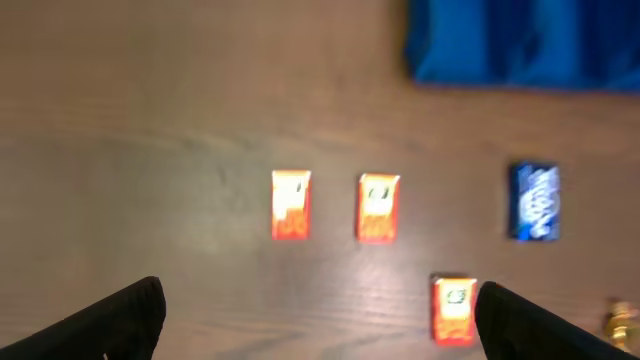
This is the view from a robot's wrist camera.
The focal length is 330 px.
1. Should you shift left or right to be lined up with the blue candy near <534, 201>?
right
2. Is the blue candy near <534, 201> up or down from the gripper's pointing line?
down
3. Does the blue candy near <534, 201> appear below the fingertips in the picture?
no
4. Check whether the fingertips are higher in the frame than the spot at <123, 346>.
yes
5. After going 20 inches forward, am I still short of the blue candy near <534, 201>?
no
